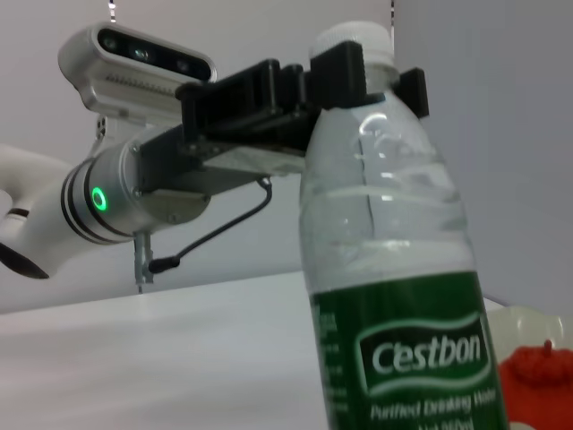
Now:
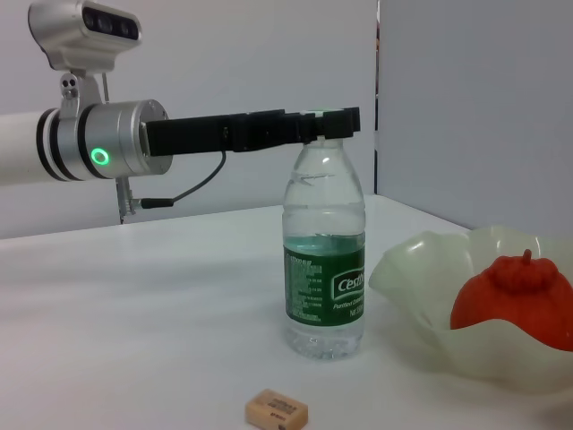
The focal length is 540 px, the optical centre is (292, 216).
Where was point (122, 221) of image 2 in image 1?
[140, 290]
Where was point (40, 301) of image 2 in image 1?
[57, 382]
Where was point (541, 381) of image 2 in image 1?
out of view
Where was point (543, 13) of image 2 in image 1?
[554, 90]
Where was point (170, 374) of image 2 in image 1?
out of view
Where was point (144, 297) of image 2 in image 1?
[159, 379]
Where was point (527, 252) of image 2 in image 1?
[548, 341]
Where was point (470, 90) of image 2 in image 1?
[485, 162]
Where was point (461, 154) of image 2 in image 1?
[479, 223]
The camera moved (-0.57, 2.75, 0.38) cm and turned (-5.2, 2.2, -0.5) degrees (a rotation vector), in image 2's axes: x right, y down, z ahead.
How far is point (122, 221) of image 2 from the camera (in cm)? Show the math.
In image 1: (140, 290)
Lens distortion: small
With the camera's turn undone = (140, 290) rotated by (5.2, -2.2, 0.5) degrees = (118, 240)
Parallax in y = 240 − 221 = 19 px
Pixels from centre = 240 − 216 = 24 px
Depth = (focal length × move down − pixels from centre × move ahead) ÷ parallax = (540 × 2.75 − 24 × 0.38) ÷ 19 = (1485 − 9.12) ÷ 19 = 1475.88 ÷ 19 = 77.7 cm
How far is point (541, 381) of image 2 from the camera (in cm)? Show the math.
In image 1: out of view, so can't triangulate
Depth by eye ≈ 33.6 cm
